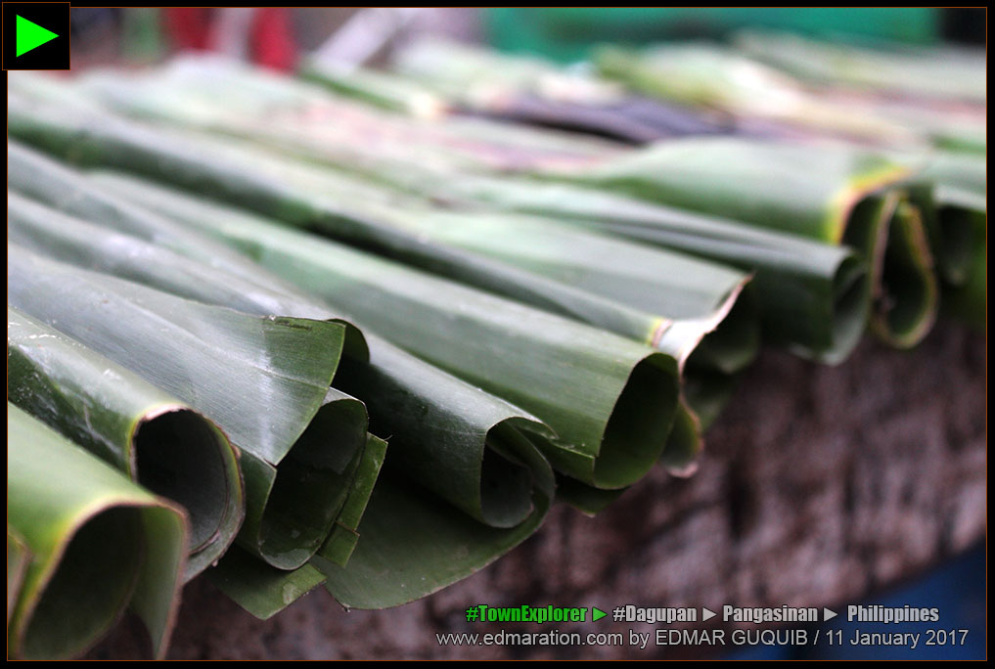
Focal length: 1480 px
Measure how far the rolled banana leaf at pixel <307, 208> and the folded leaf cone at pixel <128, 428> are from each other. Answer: Approx. 25.3 cm.
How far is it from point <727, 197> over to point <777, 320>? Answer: Approx. 11.0 cm.
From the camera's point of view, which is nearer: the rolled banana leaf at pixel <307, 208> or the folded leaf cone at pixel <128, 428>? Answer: The folded leaf cone.
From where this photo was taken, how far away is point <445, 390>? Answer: Approx. 84.4 cm.
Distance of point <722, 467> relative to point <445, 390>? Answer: Approx. 28.5 cm.
